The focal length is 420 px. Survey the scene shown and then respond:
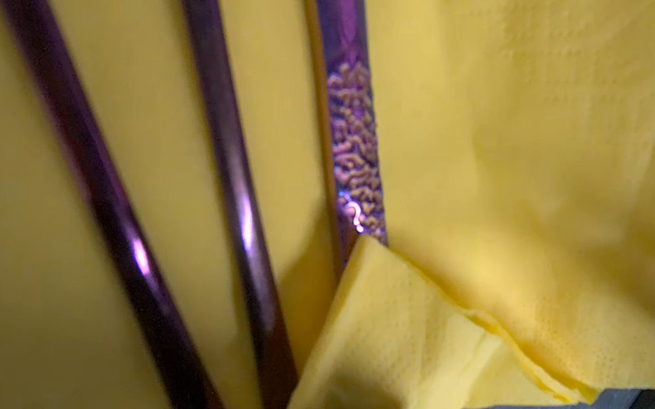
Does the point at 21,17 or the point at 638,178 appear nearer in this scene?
the point at 21,17

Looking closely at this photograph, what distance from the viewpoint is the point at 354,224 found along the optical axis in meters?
0.082

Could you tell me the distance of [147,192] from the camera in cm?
6.2

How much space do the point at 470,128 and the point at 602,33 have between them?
0.093 feet

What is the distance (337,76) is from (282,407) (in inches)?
2.42

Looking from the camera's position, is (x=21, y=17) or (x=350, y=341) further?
(x=350, y=341)

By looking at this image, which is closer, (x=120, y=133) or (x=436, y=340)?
(x=120, y=133)

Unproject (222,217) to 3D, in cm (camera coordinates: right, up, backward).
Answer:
(-1.6, -0.2, -6.9)

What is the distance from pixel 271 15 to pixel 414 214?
0.047m

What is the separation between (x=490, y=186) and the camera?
0.301 ft

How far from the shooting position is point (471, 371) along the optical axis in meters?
0.098

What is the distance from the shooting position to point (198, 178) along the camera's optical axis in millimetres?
65

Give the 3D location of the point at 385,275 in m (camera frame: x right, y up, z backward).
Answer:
(0.012, -0.013, -0.082)

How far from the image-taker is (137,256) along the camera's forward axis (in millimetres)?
62

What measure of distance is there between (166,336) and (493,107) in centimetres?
7.0

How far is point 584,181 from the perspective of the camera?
3.08 inches

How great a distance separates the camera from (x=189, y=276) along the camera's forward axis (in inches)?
2.71

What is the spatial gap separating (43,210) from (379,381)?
64 mm

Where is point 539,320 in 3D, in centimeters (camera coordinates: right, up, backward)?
(5.4, -2.7, -10.0)

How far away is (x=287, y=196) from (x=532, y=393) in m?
0.086

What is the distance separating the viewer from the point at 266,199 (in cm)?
7.2
